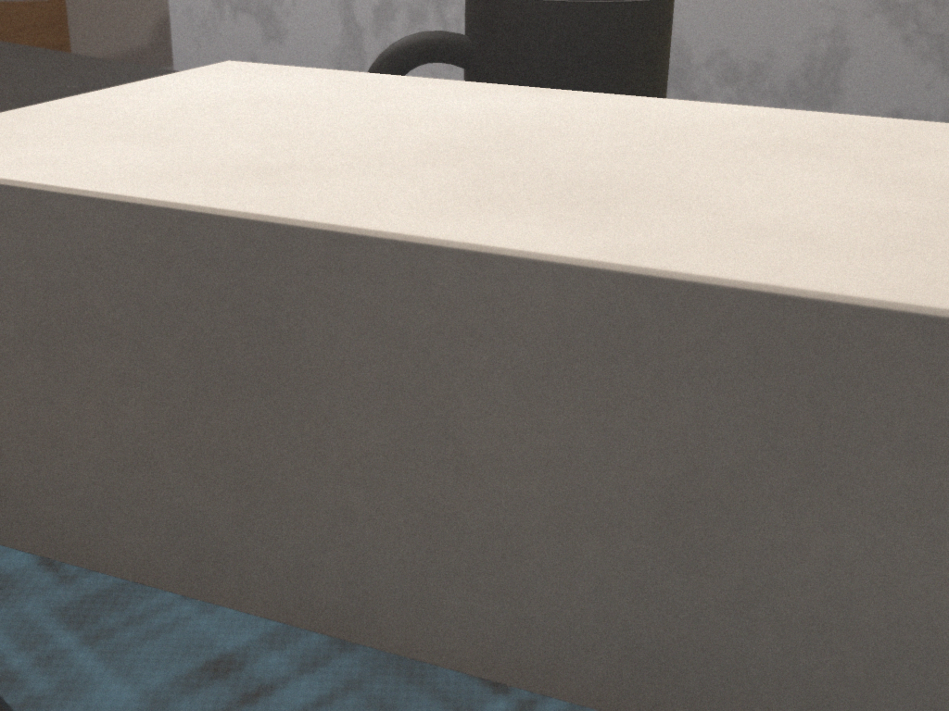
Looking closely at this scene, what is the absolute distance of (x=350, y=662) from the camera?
0.667 ft

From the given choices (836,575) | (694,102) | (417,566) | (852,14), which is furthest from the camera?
(852,14)

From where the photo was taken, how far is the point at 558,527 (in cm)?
18.2

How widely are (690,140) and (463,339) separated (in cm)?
9.2

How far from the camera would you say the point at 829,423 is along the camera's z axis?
159 millimetres

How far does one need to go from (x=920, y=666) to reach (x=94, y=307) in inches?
5.74

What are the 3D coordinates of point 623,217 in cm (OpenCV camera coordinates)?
(2.4, -2.2, 18.6)

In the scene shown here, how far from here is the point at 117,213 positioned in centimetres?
19.4

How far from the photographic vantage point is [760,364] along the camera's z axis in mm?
160

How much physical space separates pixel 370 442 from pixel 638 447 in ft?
0.149

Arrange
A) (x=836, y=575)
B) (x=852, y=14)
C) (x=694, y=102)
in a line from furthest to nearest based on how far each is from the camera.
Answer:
(x=852, y=14) > (x=694, y=102) > (x=836, y=575)

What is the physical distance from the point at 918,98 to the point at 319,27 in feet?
1.679

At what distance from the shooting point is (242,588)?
0.213 meters

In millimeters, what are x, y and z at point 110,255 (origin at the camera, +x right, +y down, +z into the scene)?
(-62, -17, 197)

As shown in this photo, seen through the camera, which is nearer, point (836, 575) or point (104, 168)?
point (836, 575)

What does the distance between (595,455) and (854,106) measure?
0.628 meters

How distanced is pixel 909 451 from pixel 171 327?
0.391ft

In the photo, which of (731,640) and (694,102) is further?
(694,102)

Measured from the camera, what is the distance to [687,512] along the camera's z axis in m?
0.172

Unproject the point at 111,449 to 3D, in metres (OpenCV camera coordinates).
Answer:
(-0.067, 0.017, 0.213)

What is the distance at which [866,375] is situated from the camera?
155 millimetres

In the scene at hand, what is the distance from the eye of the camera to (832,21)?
72.9cm
